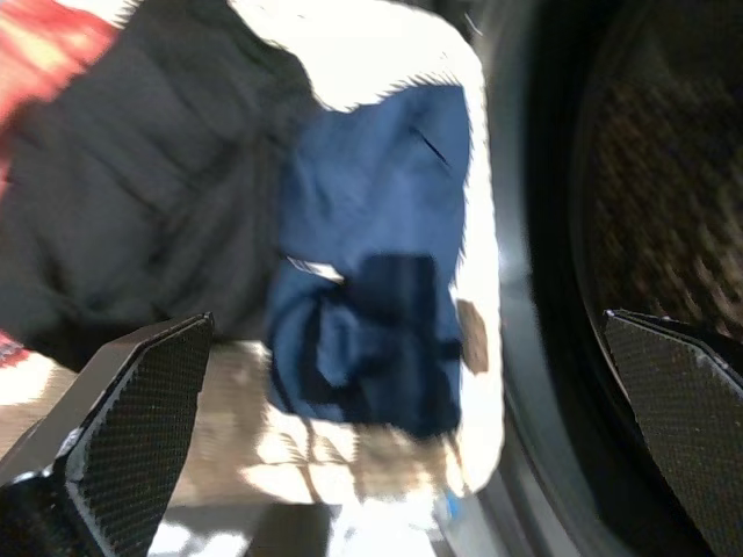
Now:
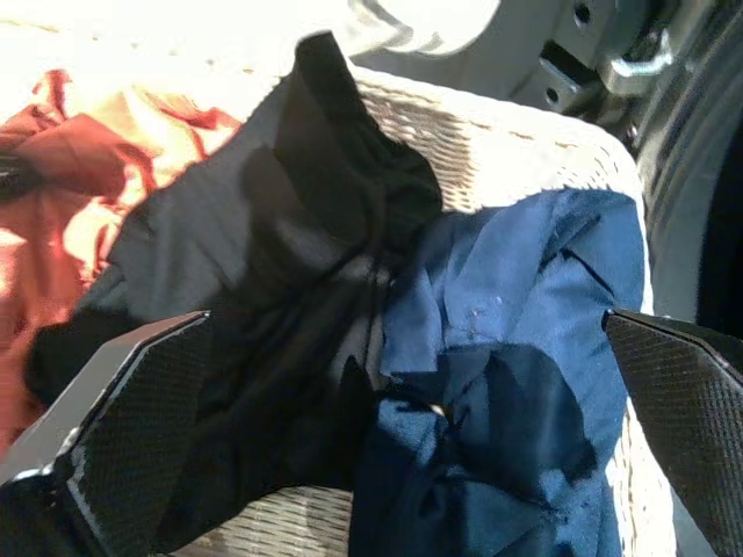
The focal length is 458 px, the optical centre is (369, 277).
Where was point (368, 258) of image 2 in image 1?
[257, 150]
